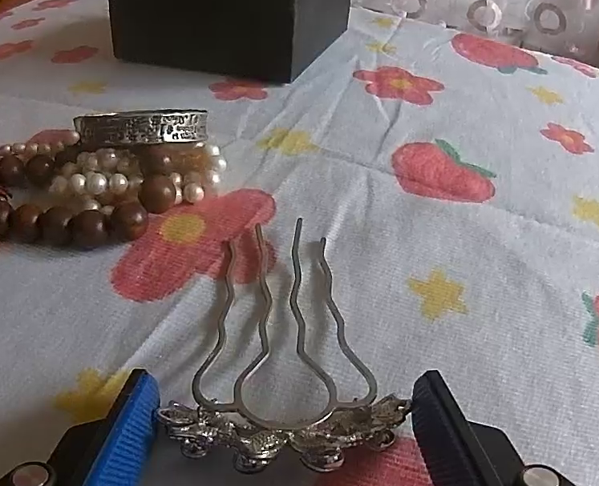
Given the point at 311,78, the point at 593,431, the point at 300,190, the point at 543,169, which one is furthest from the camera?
the point at 311,78

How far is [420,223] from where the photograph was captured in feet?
0.613

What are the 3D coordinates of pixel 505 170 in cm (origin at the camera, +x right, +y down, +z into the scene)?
(10.0, -3.6, 22.3)

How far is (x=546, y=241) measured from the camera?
185 mm

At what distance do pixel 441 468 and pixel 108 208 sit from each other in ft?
0.441

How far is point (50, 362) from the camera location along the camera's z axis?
12.8 centimetres

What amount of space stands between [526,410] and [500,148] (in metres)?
0.154

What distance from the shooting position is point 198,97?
25.7 centimetres

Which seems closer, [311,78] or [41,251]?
[41,251]

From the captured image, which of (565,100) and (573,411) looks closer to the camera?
(573,411)

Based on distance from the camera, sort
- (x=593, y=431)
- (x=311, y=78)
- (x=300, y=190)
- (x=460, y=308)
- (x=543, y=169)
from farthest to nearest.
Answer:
(x=311, y=78)
(x=543, y=169)
(x=300, y=190)
(x=460, y=308)
(x=593, y=431)

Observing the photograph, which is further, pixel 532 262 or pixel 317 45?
pixel 317 45

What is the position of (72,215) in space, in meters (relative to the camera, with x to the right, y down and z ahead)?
(-0.080, -0.010, 0.162)

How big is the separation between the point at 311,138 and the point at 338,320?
0.356 feet

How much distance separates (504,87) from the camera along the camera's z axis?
0.307 m

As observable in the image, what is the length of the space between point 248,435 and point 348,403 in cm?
3.1

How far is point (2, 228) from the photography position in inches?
6.22

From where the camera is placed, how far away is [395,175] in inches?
8.27

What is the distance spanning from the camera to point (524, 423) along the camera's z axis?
0.405 feet

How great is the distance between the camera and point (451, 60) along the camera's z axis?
0.336 metres

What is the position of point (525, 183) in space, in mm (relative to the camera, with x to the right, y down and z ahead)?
(107, -29, 216)

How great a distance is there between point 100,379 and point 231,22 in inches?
8.15

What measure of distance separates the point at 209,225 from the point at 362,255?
0.184ft
